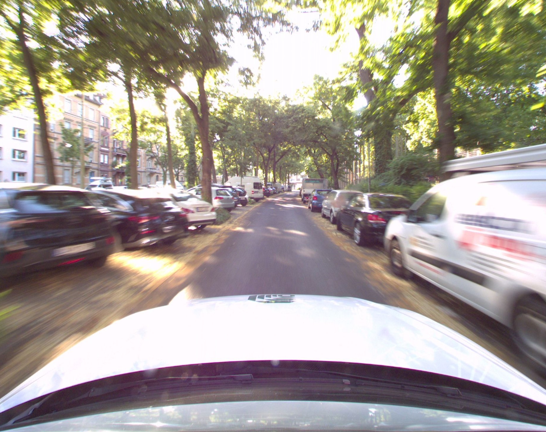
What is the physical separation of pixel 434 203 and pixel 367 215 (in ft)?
10.5

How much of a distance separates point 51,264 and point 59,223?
598mm

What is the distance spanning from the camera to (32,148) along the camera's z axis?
36912 millimetres

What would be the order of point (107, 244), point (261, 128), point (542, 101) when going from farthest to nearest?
point (261, 128) → point (542, 101) → point (107, 244)

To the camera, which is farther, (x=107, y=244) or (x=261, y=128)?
(x=261, y=128)

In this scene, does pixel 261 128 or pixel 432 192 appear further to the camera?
pixel 261 128

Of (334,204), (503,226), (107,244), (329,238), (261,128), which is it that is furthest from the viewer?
(261,128)

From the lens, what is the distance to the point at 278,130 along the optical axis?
31133 millimetres

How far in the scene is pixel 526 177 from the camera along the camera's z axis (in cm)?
272

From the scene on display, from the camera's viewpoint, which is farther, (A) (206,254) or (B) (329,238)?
(B) (329,238)

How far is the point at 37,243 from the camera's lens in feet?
13.7

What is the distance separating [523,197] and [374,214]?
175 inches

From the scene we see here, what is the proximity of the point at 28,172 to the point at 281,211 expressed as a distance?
38.1m

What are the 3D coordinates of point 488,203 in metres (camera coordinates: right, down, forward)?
(2.31, -0.14, 3.12)

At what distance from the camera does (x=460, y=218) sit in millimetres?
3490

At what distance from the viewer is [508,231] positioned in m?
2.83

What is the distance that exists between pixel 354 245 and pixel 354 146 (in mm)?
25414

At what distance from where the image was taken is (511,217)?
282cm

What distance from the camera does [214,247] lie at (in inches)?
302

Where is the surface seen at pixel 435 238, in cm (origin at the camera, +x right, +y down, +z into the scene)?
(220, 29, 398)

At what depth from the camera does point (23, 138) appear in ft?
118

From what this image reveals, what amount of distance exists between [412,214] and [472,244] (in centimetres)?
150

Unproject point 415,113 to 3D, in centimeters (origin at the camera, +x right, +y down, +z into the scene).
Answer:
(645, -462, 1271)
